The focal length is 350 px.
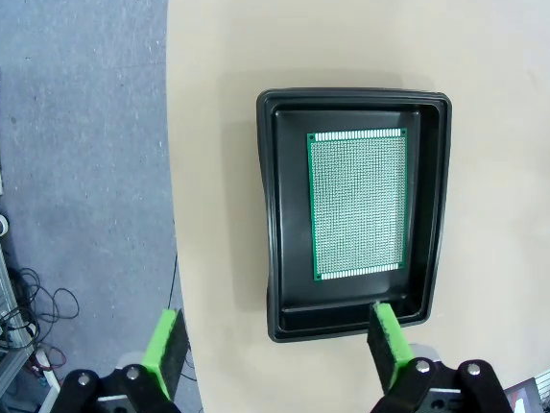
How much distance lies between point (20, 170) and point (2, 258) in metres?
0.343

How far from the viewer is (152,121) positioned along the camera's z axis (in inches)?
41.28

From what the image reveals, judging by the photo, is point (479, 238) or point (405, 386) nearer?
point (405, 386)

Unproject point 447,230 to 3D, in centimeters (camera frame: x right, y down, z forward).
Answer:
(15.5, 2.1, 28.5)

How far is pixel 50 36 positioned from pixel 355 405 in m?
1.330

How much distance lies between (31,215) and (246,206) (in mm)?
1229

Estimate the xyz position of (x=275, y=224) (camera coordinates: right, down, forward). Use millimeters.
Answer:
(0, 12, 235)

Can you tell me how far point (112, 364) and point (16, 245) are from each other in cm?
65.9

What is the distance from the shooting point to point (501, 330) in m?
0.333

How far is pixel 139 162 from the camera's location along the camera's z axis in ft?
3.547

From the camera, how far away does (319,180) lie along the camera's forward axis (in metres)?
0.258

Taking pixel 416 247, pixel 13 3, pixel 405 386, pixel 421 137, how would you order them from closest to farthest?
pixel 405 386 < pixel 421 137 < pixel 416 247 < pixel 13 3

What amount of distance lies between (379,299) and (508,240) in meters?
0.153

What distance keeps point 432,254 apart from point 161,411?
237 millimetres

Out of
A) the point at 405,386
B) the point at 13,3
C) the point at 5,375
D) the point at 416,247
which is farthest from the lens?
the point at 5,375

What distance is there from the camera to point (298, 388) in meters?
0.317

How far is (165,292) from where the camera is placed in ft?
4.011

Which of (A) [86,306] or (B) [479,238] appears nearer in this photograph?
(B) [479,238]

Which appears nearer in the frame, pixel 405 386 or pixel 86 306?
pixel 405 386

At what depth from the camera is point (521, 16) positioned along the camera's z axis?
0.776 ft

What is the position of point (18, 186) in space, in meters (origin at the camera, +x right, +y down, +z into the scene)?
(-0.968, -0.075, 1.055)

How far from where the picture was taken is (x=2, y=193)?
1.042 metres

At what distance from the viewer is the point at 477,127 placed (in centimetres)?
26.2
